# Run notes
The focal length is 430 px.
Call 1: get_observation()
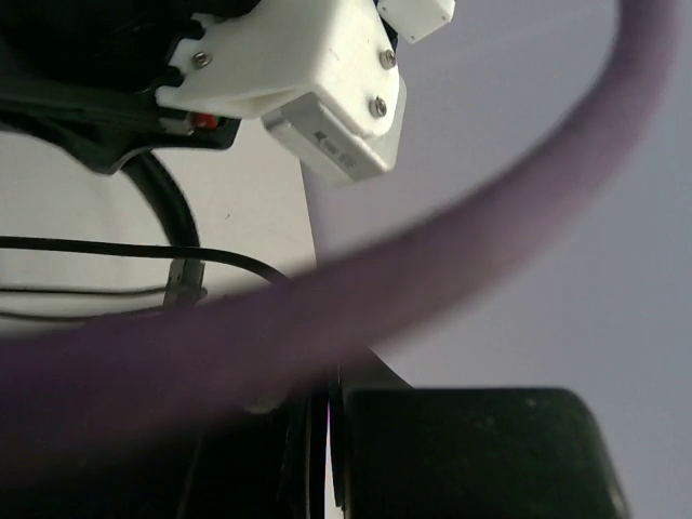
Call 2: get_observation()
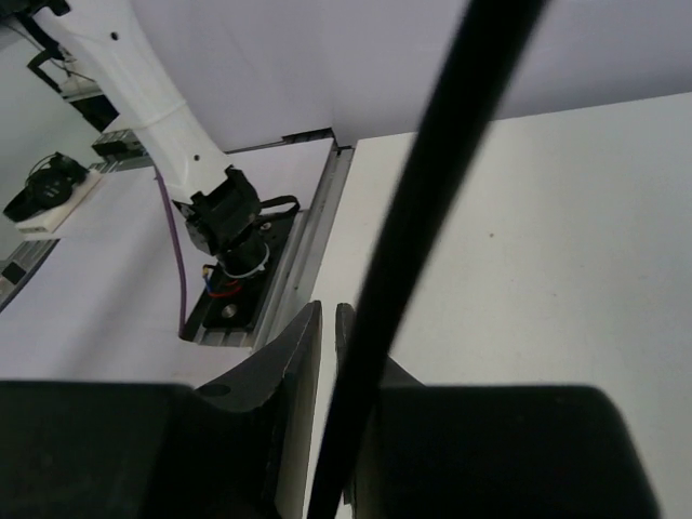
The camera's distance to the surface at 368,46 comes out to 636 mm.
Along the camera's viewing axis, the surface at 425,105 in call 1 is 574 mm out.
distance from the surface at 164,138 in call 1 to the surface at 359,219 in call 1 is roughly 506 mm
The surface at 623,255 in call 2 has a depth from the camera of 427 mm.
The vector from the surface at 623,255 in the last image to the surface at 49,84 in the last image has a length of 1854 mm.
